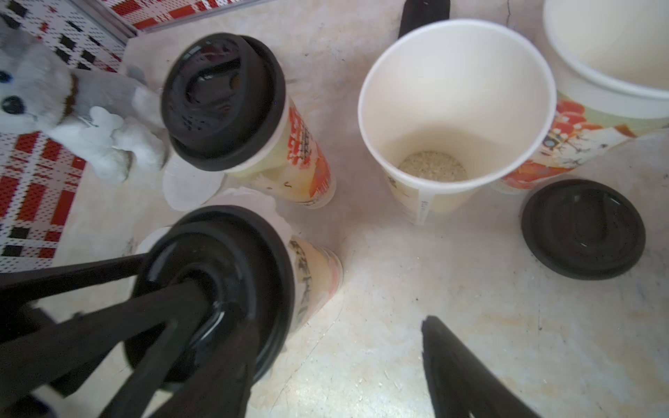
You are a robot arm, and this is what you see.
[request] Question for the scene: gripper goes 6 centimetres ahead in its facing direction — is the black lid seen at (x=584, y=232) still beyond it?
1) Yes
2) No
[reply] 1
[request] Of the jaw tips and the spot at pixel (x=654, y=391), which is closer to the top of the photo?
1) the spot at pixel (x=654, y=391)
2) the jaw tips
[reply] 2
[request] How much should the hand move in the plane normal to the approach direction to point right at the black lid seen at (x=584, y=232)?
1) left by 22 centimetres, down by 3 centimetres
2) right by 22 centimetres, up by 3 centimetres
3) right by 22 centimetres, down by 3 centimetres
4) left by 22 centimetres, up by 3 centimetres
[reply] 3
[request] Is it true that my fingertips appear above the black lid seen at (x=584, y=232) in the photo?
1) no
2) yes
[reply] 1
